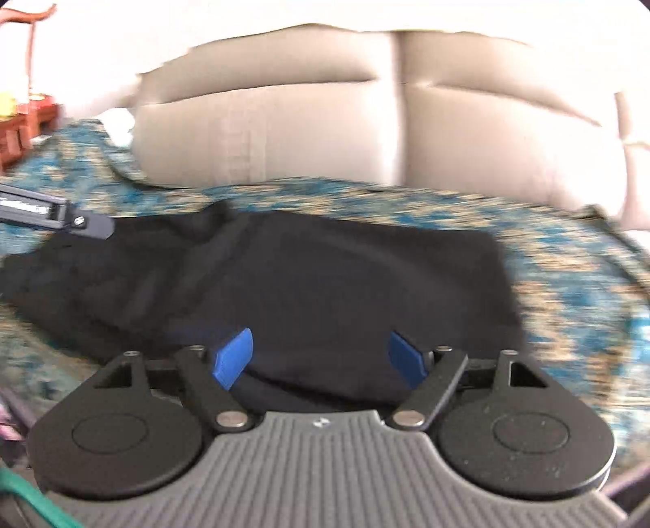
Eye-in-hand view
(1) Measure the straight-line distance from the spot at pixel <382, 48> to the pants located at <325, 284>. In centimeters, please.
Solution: The distance is about 56.8 centimeters.
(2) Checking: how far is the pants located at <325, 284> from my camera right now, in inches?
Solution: Estimated at 10.9 inches.
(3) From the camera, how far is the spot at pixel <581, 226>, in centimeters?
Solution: The depth is 40.7 centimeters.
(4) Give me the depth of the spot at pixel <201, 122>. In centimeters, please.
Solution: 58.8 centimeters from the camera.
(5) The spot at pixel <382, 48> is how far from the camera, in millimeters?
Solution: That's 543 millimeters.
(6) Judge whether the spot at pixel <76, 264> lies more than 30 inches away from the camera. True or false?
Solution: False
